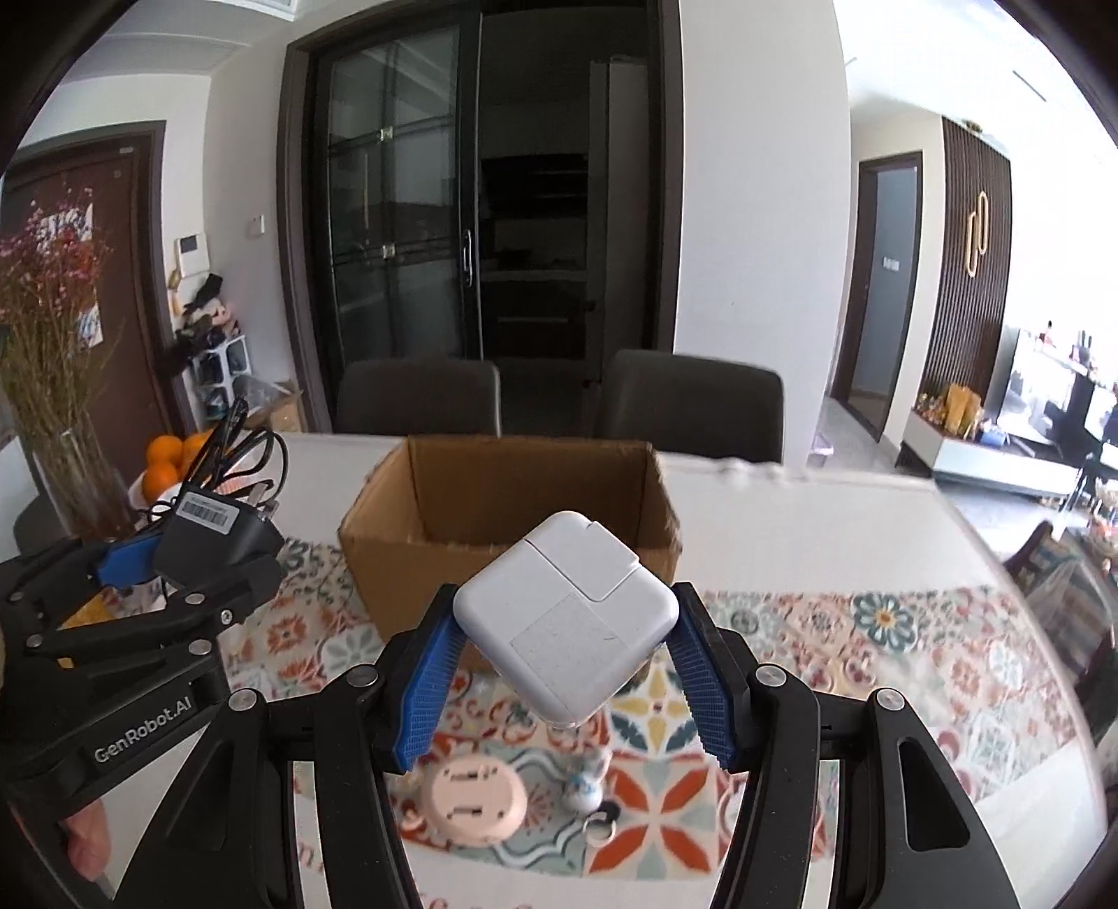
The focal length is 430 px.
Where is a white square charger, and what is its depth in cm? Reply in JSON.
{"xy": [567, 621], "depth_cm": 9.6}
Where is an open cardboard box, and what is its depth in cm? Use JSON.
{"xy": [502, 517], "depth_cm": 43.0}
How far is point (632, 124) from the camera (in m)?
1.16
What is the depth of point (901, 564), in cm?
44.3
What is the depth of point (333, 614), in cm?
39.2
